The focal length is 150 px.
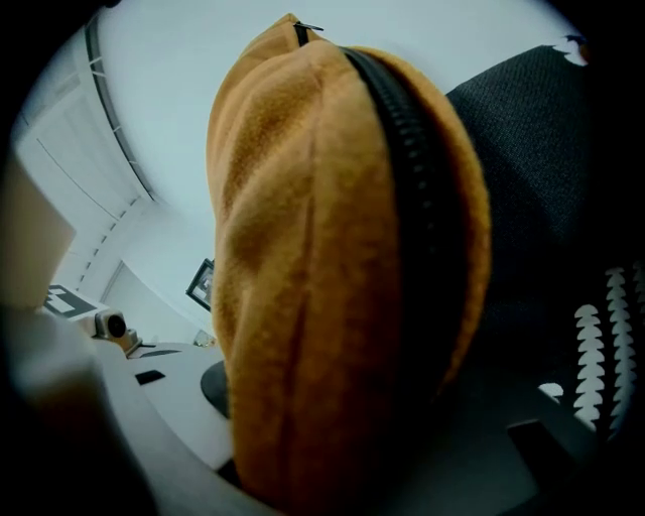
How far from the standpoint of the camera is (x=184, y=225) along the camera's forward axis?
3.939 feet

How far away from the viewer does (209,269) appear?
106.6cm

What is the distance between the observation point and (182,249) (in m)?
1.313
